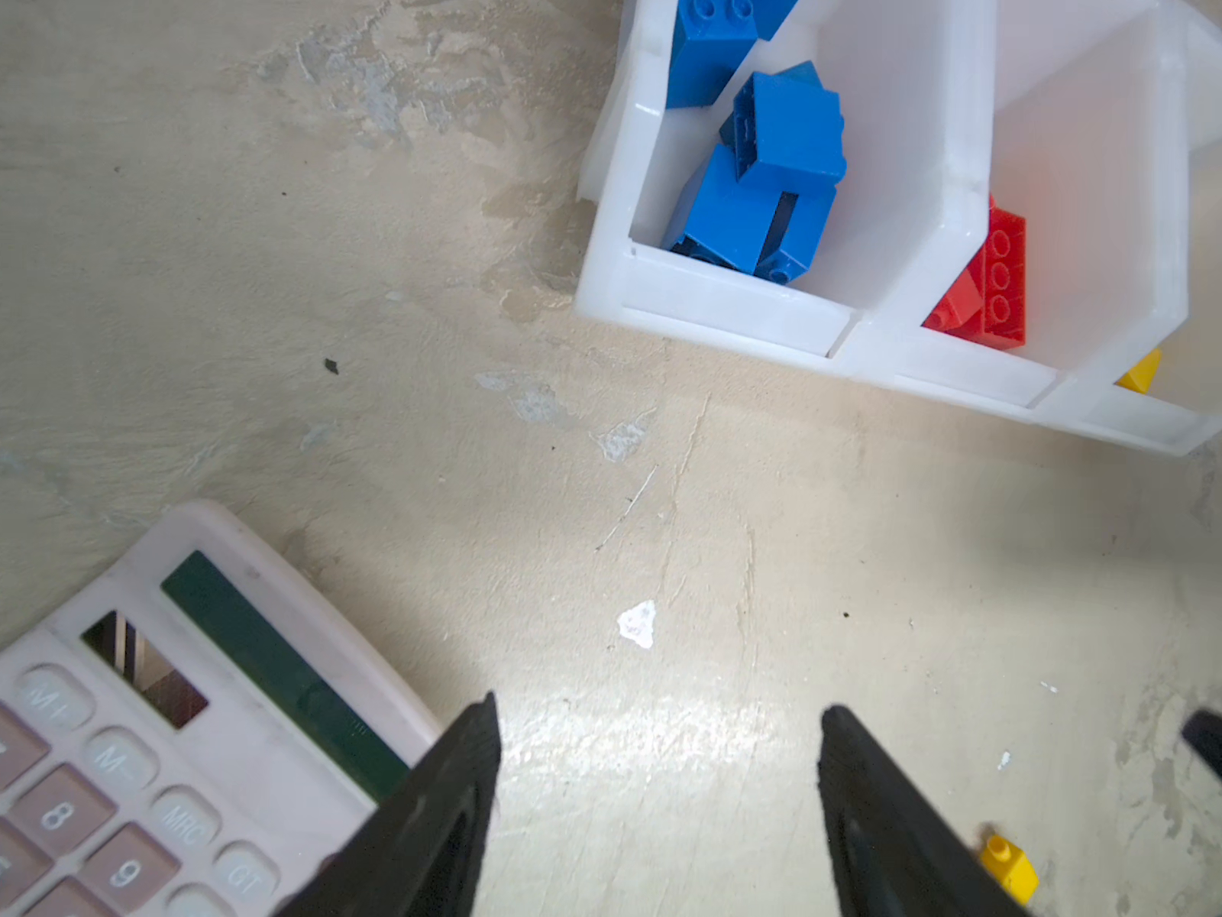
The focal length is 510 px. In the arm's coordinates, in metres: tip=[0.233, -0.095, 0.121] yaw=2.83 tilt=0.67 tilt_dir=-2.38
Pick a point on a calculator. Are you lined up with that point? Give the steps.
Calculator: pixel (190, 733)
Going straight down, the gripper lands at: (550, 618)
Offset right in the picture ≈ -0.100 m
Offset up in the picture ≈ -0.016 m
Picture right, in the arm's axes = (cos(yaw), sin(yaw)) = (cos(2.83), sin(2.83)) = (-0.952, 0.307)
Picture up, in the arm's axes = (-sin(yaw), cos(yaw)) = (-0.307, -0.952)
Move = offset right × picture right + offset up × picture up = -0.100 × (-0.952, 0.307) + (-0.016) × (-0.307, -0.952) = (0.100, -0.015) m
New position = tip + move = (0.233, -0.095) + (0.100, -0.015) = (0.333, -0.110) m
Distance to move = √(0.100² + (-0.015)²) = 0.101 m
Lined up (within 0.02 m)? 0.101 ≥ 0.02, so no
